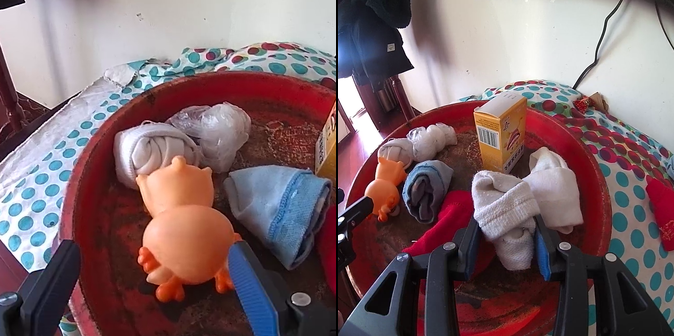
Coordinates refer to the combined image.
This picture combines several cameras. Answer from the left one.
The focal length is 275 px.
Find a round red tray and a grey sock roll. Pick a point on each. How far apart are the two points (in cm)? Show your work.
Round red tray: pixel (87, 174), depth ≈ 17.8 cm
Grey sock roll: pixel (150, 152), depth ≈ 17.5 cm
Gap across the image ≈ 4.4 cm
Depth gap = 17.8 − 17.5 = 0.3 cm
Distance = √(gap across the image² + depth gap²) = √(4.4² + 0.3²) = 4.4 cm
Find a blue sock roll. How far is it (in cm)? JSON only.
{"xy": [279, 214], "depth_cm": 14.4}
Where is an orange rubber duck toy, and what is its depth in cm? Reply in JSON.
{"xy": [185, 219], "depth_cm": 14.1}
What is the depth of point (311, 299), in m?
0.068
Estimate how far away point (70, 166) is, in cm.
43.9
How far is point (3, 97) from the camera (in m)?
0.850
